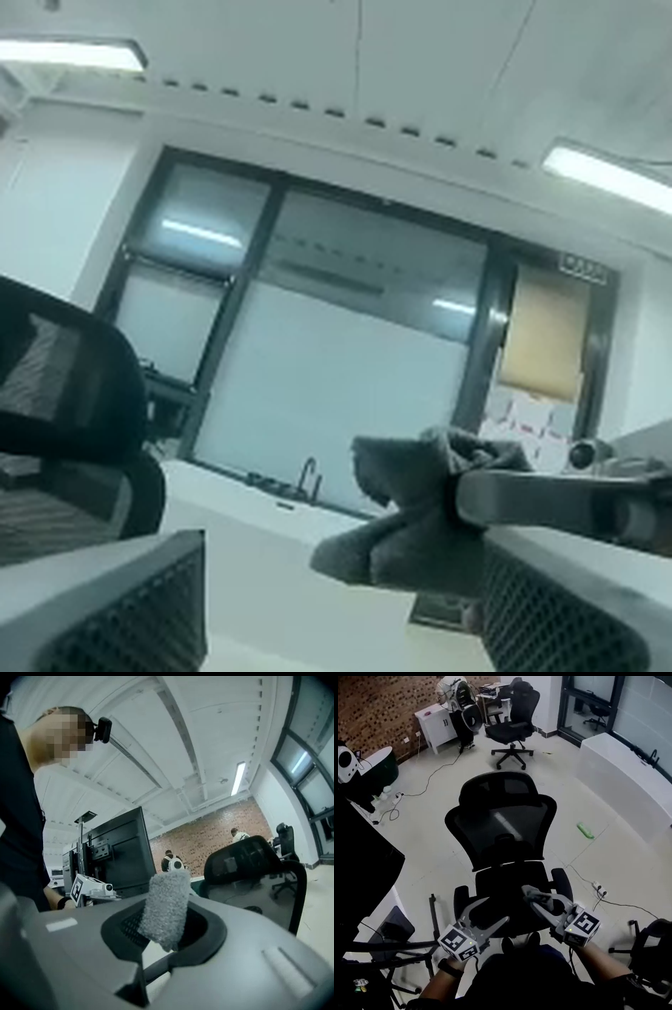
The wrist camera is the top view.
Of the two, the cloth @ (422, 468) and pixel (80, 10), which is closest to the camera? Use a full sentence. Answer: Out of the cloth @ (422, 468) and pixel (80, 10), closest to the camera is the cloth @ (422, 468).
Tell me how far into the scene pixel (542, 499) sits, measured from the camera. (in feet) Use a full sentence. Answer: The range from the camera to pixel (542, 499) is 0.5 feet.
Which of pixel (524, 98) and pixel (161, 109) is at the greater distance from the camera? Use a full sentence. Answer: Measured from the camera, the farther of pixel (524, 98) and pixel (161, 109) is pixel (161, 109).
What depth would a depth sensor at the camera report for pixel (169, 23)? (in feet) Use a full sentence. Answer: The distance from the camera to pixel (169, 23) comes out to 7.2 feet.
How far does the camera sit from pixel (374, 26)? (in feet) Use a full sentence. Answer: The distance from the camera to pixel (374, 26) is 6.3 feet.
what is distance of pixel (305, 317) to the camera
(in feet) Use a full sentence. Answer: The estimated depth of pixel (305, 317) from the camera is 9.8 feet.
